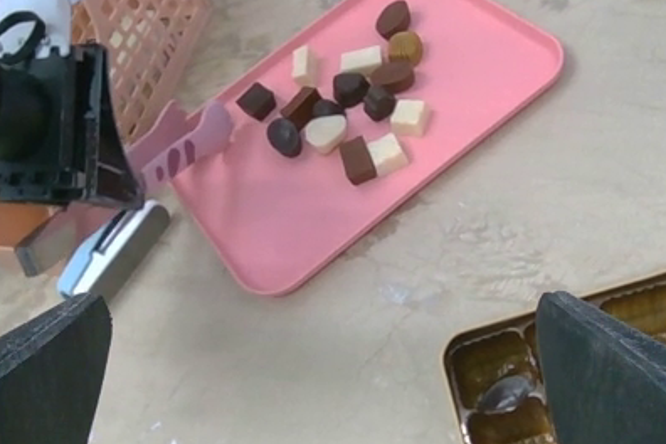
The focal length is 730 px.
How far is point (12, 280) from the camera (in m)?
0.640
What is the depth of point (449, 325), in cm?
47.6
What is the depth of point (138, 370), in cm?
54.2
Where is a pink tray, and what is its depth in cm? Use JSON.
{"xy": [276, 207], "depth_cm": 57.7}
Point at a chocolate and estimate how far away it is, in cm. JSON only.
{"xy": [396, 17], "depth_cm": 62.4}
